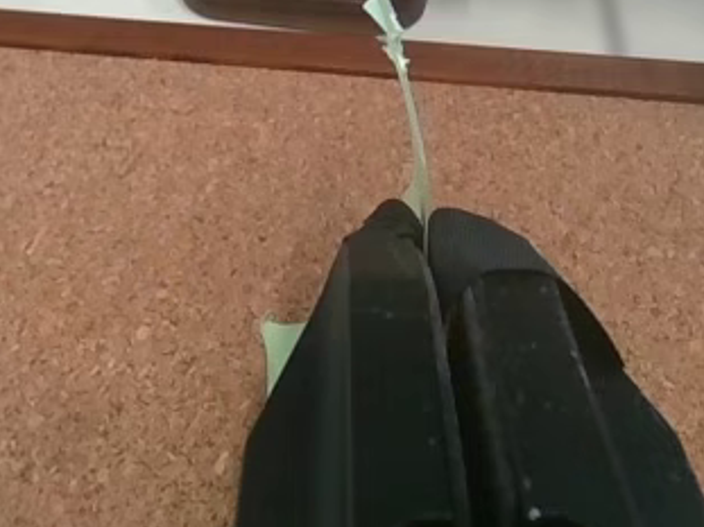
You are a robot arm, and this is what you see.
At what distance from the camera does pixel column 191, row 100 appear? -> Approximately 0.245 m.
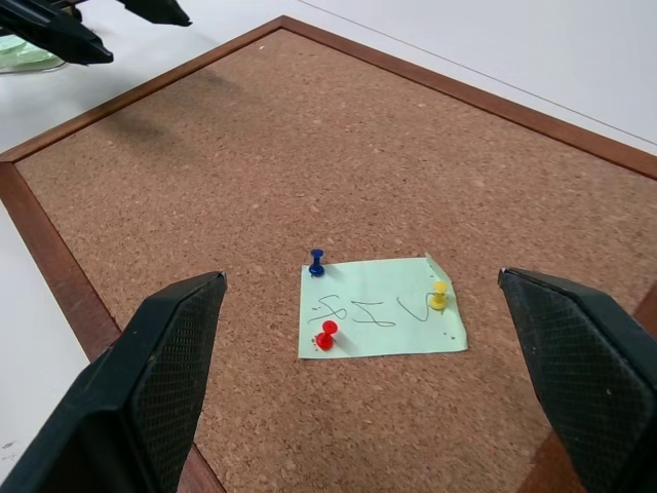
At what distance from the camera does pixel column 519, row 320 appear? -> Approximately 0.094 m.
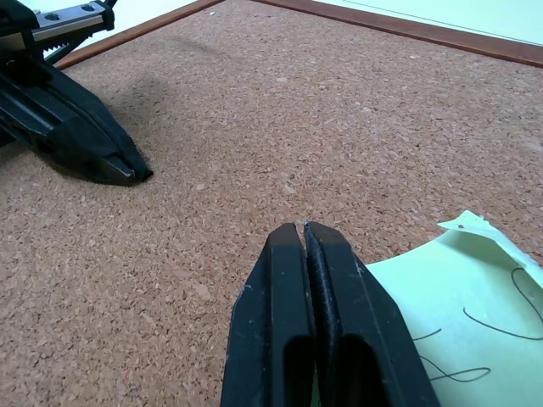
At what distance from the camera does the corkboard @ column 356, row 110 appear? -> Approximately 0.156 m.
